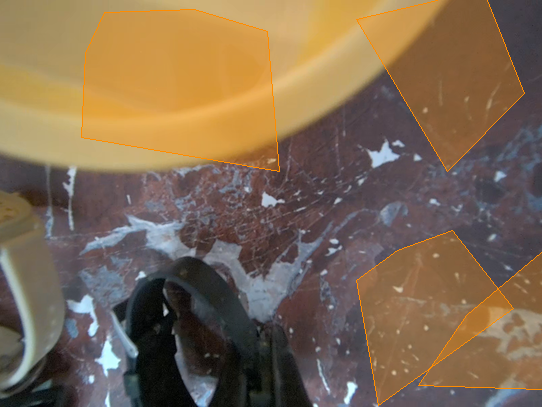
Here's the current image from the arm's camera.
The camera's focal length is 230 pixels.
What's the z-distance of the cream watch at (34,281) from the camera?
Around 7.2 centimeters.
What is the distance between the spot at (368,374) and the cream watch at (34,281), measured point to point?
Around 13.8 centimeters.
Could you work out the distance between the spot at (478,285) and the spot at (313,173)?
Around 8.8 centimeters.
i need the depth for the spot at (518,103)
Around 10.2 centimeters.
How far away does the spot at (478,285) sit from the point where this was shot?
Around 10.8 centimeters.
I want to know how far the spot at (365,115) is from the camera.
Around 9.6 centimeters.
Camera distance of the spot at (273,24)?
Around 8.6 centimeters.
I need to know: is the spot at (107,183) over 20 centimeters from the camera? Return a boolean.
False
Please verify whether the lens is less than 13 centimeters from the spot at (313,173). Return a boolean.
True
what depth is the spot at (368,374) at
Around 10.7 centimeters.
